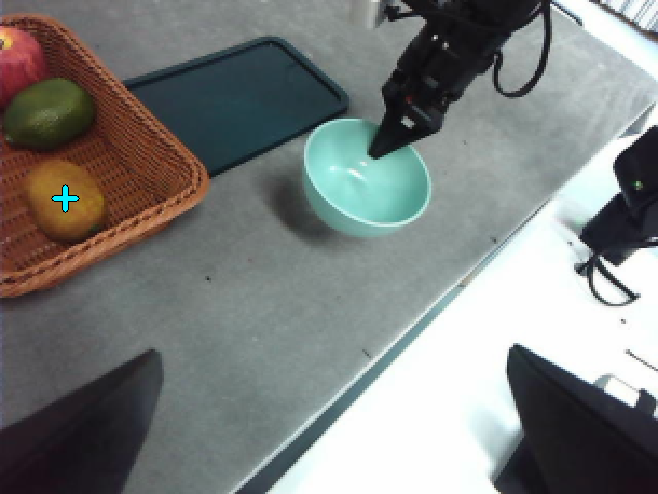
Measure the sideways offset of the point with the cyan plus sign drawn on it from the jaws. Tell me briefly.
216 millimeters to the left, roughly.

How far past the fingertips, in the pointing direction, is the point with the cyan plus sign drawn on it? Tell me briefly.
Roughly 256 millimeters.

